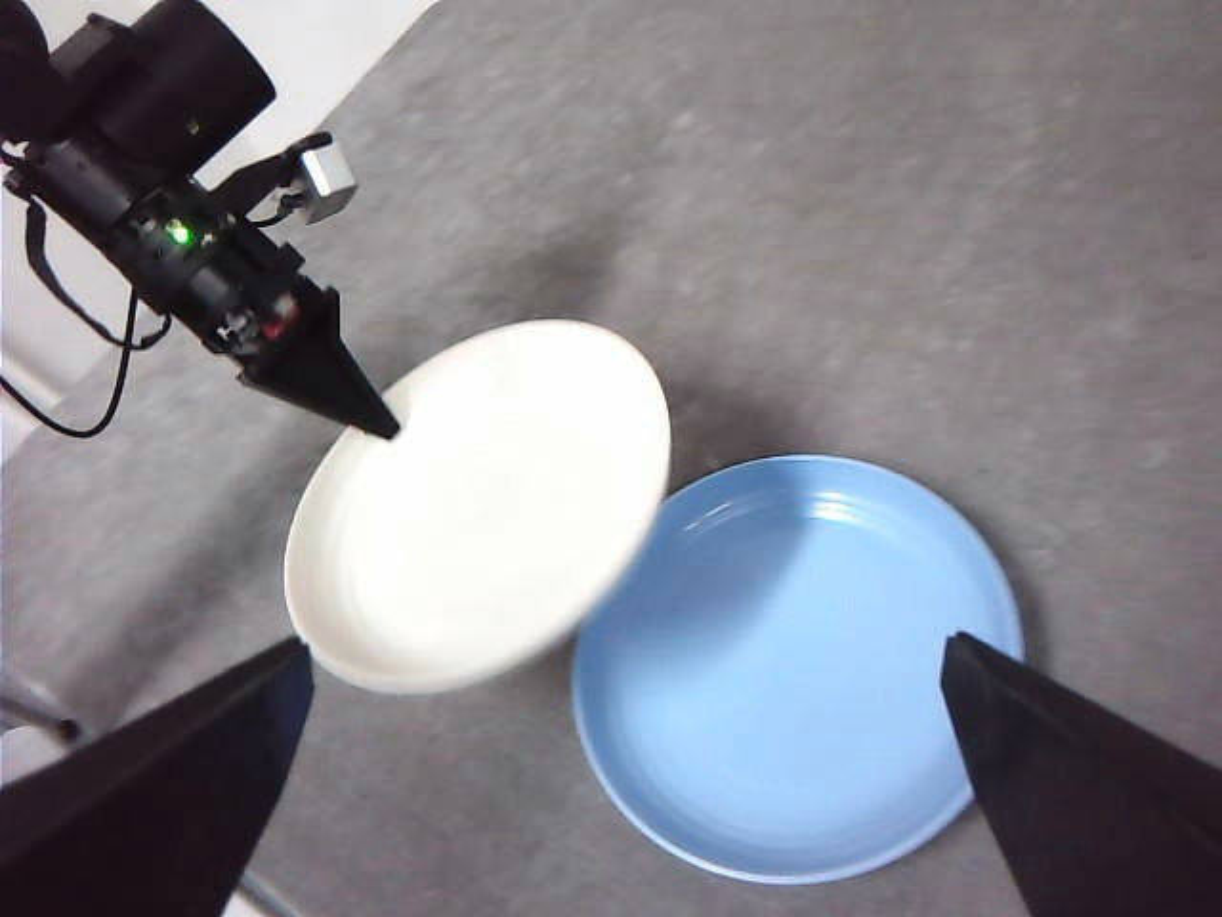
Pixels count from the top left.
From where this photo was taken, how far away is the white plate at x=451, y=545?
396 millimetres.
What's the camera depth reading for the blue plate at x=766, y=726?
390 millimetres.
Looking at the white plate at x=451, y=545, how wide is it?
188 millimetres.
